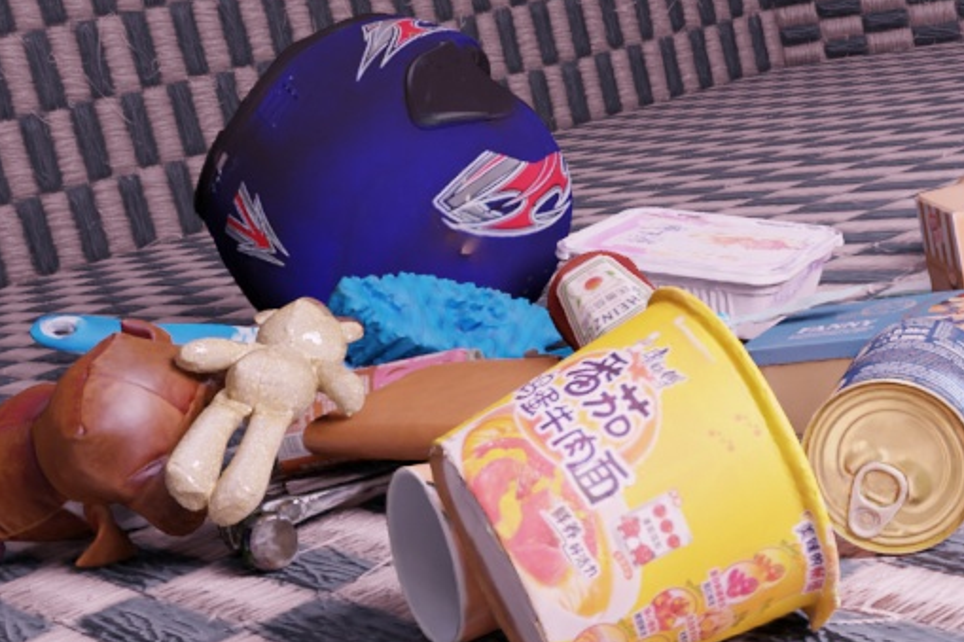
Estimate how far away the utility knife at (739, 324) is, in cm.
96.9
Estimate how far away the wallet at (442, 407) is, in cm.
95.6
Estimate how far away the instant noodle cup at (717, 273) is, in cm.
121.2
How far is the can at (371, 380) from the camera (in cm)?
107.0
